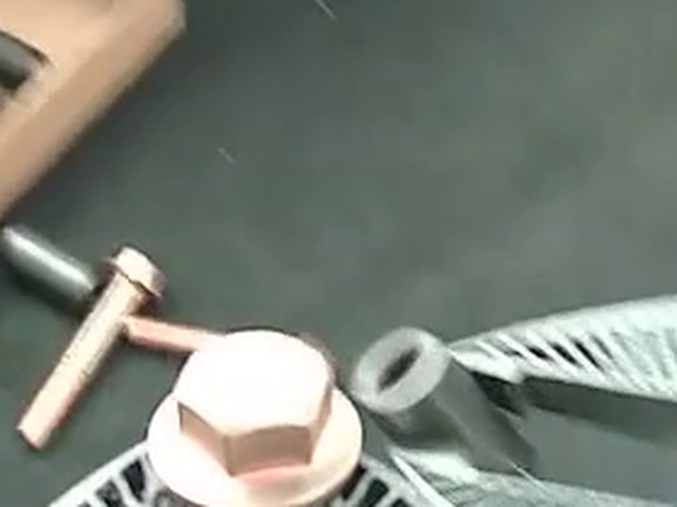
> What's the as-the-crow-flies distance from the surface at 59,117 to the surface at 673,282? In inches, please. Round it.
10 inches.
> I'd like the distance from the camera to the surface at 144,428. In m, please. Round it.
0.37 metres.
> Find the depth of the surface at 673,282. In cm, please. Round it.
44 centimetres.
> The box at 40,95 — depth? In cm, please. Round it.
41 centimetres.
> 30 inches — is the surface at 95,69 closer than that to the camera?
Yes.
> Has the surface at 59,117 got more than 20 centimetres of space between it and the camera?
Yes.
